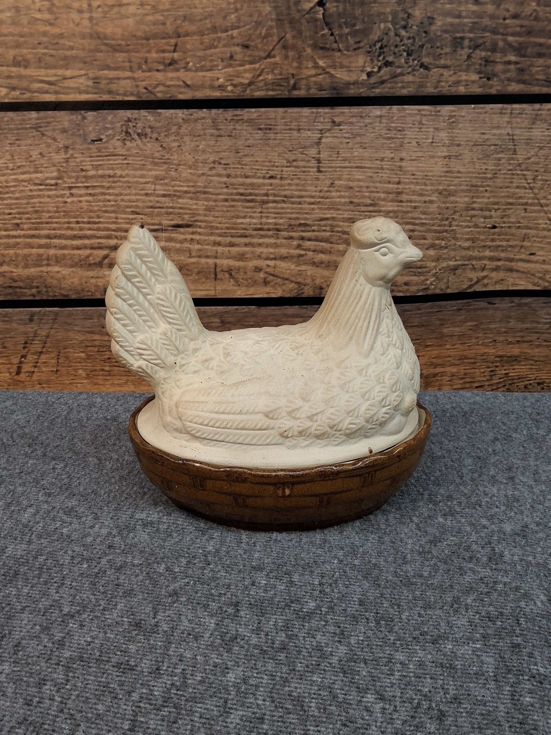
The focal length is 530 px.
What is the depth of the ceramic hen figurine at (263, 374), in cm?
35.4
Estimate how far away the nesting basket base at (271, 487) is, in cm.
39.9
